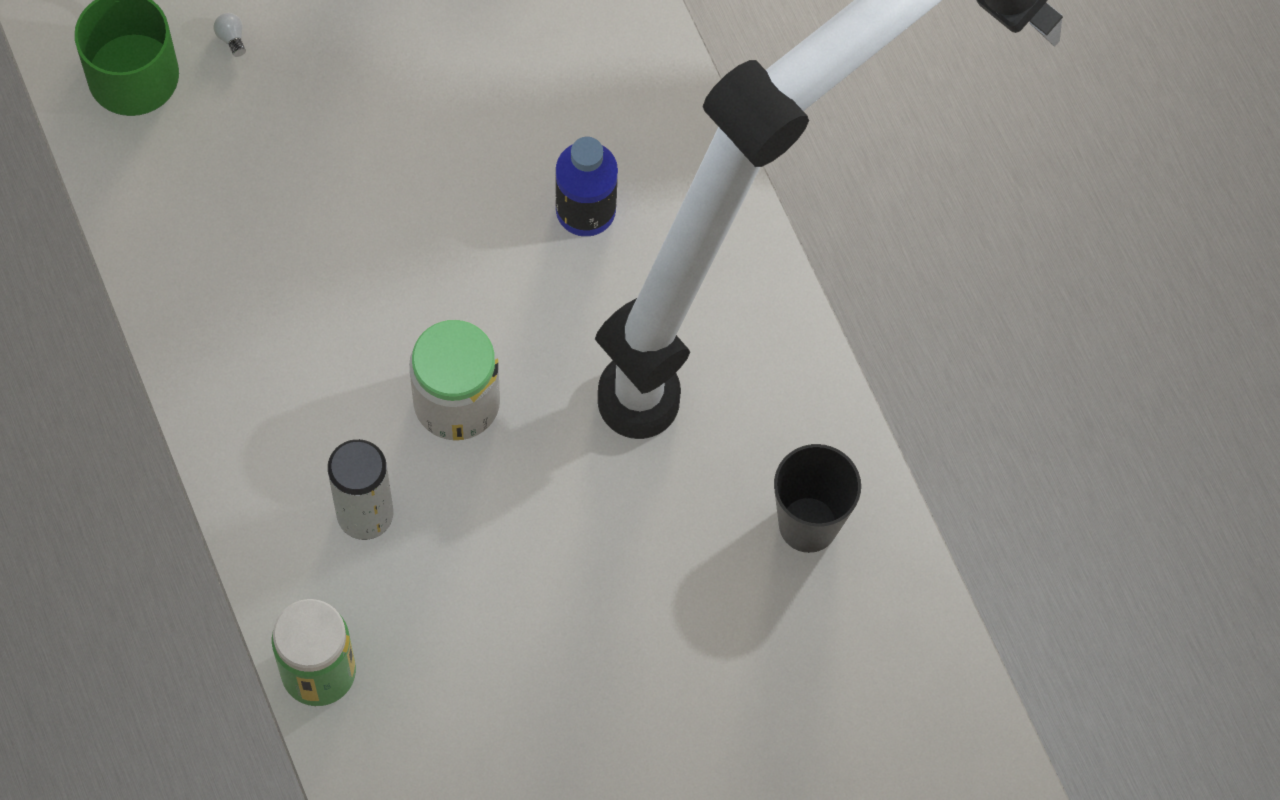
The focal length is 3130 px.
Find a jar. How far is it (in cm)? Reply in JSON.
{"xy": [313, 652], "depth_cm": 274.6}
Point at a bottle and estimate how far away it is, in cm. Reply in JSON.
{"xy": [586, 187], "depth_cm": 293.9}
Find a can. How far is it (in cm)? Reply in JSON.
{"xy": [360, 489], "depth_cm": 279.0}
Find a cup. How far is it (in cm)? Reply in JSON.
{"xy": [815, 495], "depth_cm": 292.8}
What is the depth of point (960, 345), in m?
3.985
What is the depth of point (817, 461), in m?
2.866
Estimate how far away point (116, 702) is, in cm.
378.9
